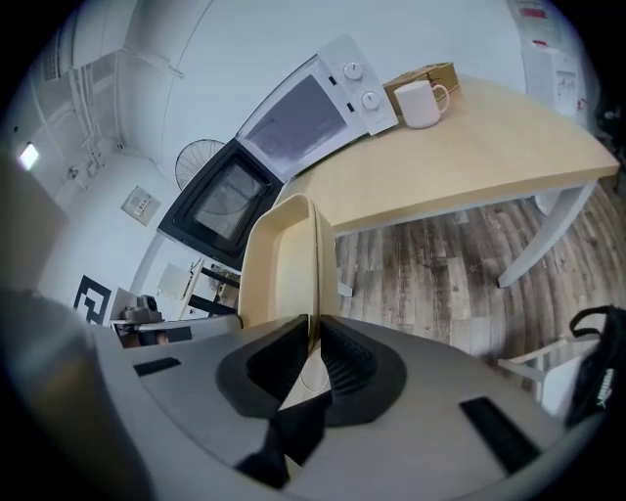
So how far away from us is the spot at column 309, row 145 in this picture? -> 16.2 in
What's the additional depth of the spot at column 209, row 280 compared with the spot at column 190, row 243? -> 84.4 in
which one closer to camera, the spot at column 281, row 268 or the spot at column 347, row 288? -> the spot at column 281, row 268
What is the depth value of the spot at column 181, row 278? -> 46.0 in
Guess how far the spot at column 323, row 128 is from the lens. -> 14.2 in
how far the spot at column 323, row 128 from the spot at column 209, row 280 -> 120.1 in
